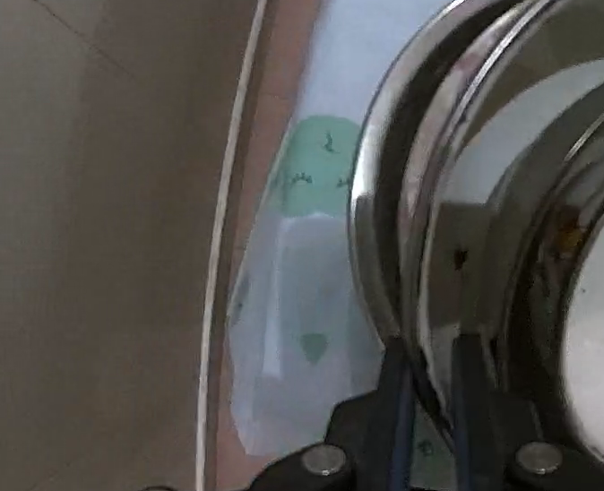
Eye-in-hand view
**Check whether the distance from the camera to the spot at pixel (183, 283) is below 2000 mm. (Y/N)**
Y

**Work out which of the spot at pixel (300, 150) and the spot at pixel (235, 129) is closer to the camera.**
Going with the spot at pixel (300, 150).

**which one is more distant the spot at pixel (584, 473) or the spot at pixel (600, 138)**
the spot at pixel (600, 138)

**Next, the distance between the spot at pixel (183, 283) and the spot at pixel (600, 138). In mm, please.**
It's about 735 mm.

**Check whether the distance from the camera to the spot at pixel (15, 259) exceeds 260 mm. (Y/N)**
Y

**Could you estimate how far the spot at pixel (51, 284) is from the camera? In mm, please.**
About 464 mm.

